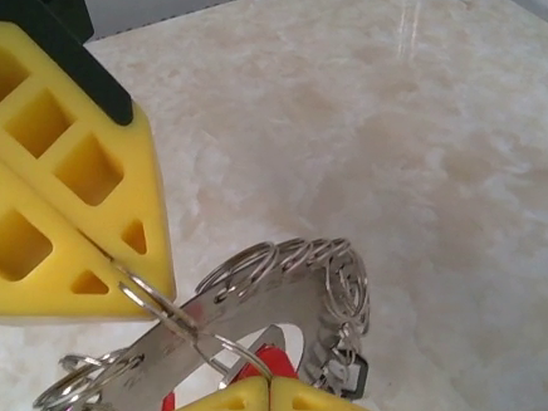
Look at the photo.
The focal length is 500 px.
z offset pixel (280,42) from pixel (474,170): 0.141 metres
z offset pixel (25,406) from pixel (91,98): 0.197 metres
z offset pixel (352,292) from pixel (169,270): 0.050 metres
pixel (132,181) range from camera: 0.093 metres
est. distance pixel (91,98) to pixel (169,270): 0.035 metres
